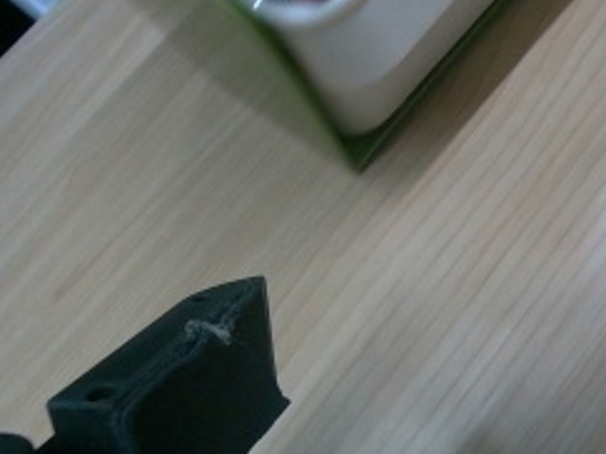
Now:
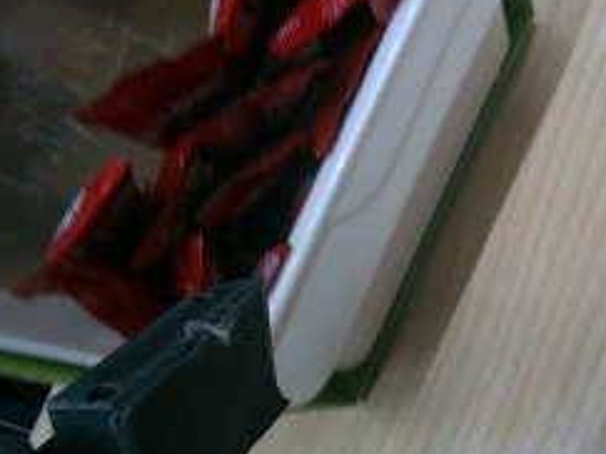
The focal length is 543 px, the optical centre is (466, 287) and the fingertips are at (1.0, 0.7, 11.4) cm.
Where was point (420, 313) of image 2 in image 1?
[442, 102]
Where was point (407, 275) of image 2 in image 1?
[440, 62]
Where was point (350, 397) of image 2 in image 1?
[354, 159]
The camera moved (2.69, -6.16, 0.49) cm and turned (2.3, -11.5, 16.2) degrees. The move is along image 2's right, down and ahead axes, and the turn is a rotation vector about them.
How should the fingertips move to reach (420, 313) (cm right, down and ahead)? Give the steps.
Match in image 1: (442, 102)
Lens distortion: small
Without the rotation = (442, 102) rotated by (-2.3, 11.5, -16.2) degrees = (502, 124)
Shift in y = 124 - 313 = -189 px
Pixels from centre = 124 - 287 = -163 px
Depth = (focal length * move down - pixels from centre * move ahead) / shift = (543 * (-6.16) - (-163) * 0.49) / (-189) = (-3344.88 - (-79.87)) / (-189) = -3265.01 / (-189) = 17.3 cm
Right of the camera = (x - centre x) * depth / focal length = (420 - 466) * 17.3 / 543 = -1.5 cm
Down from the camera = (y - centre y) * depth / focal length = (313 - 287) * 17.3 / 543 = 0.8 cm
Offset = (right, down, depth) - fingertips = (-1.5, 0.8, 17.3) - (1.0, 0.7, 11.4) = (-2.5, 0.1, 5.9) cm
If I closed now, would that point be between the fingertips? no
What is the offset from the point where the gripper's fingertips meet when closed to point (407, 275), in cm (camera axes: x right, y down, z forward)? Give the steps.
Match in image 1: (440, 62)
Lens distortion: small
Without the rotation = (440, 62) rotated by (-2.3, 11.5, -16.2) degrees = (490, 88)
Shift in y = 88 - 275 = -187 px
Pixels from centre = 88 - 287 = -199 px
Depth = (focal length * move down - pixels from centre * move ahead) / shift = (543 * (-6.16) - (-199) * 0.49) / (-187) = (-3344.88 - (-97.51)) / (-187) = -3247.37 / (-187) = 17.4 cm
Right of the camera = (x - centre x) * depth / focal length = (407 - 466) * 17.4 / 543 = -1.9 cm
Down from the camera = (y - centre y) * depth / focal length = (275 - 287) * 17.4 / 543 = -0.4 cm
Offset = (right, down, depth) - fingertips = (-1.9, -0.4, 17.4) - (1.0, 0.7, 11.4) = (-2.9, -1.1, 6.0) cm
If I closed now, would that point be between the fingertips? no
